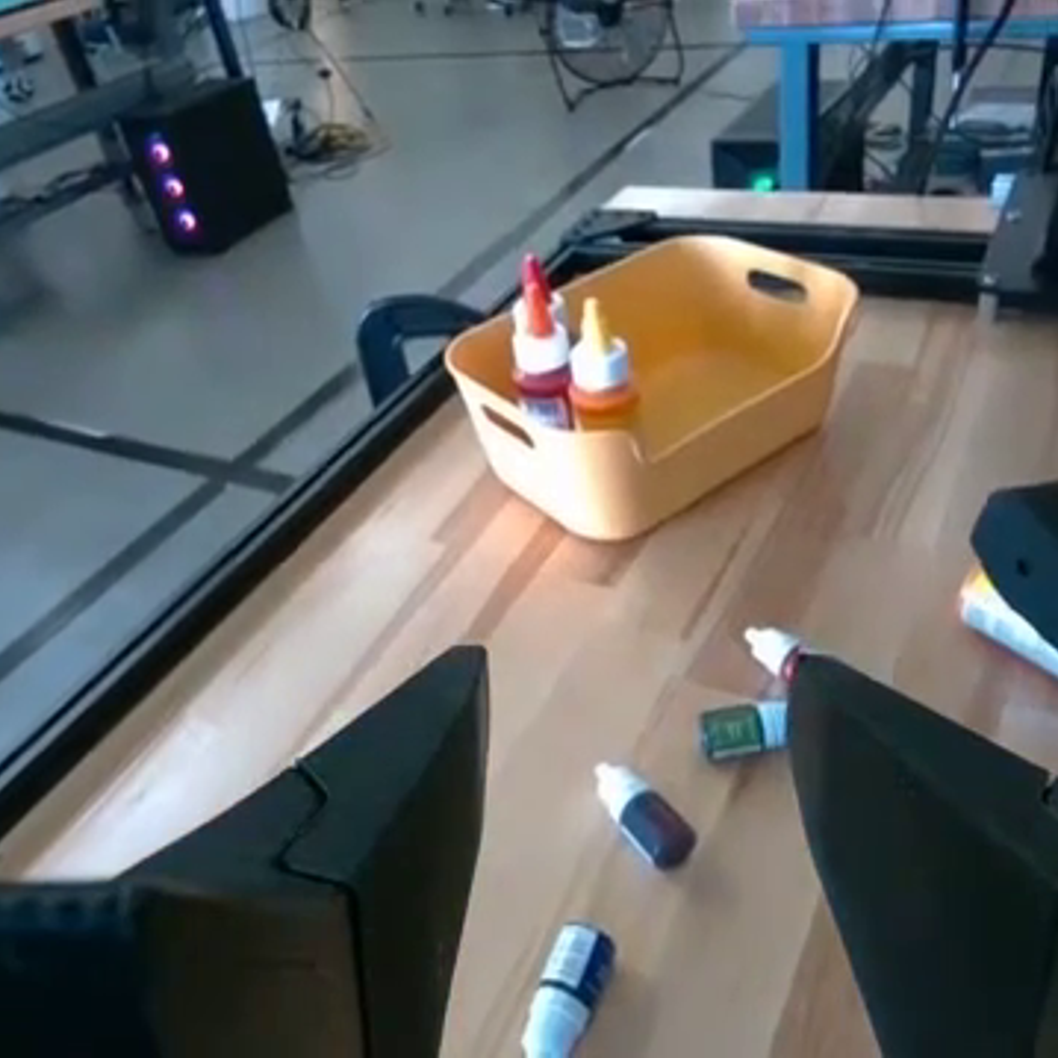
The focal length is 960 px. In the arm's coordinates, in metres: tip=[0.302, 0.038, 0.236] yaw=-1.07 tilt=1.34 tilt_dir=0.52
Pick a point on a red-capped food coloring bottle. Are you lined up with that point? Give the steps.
Red-capped food coloring bottle: at (540, 340)
Spot straight below the gripper: below the picture
Gap right in the picture ≈ -0.033 m
Gap up in the picture ≈ 0.364 m
Picture right, in the arm's axes = (cos(yaw), sin(yaw)) = (cos(-1.07), sin(-1.07)) = (0.480, -0.877)
Picture up, in the arm's axes = (-sin(yaw), cos(yaw)) = (0.877, 0.480)
Move = gap right × picture right + gap up × picture up = -0.033 × (0.480, -0.877) + 0.364 × (0.877, 0.480) = (0.303, 0.204) m
Target = tip + move = (0.302, 0.038) + (0.303, 0.204) = (0.605, 0.242) m
Distance to move = √(0.303² + 0.204²) = 0.365 m
Lined up (within 0.02 m)? 0.365 ≥ 0.02, so no
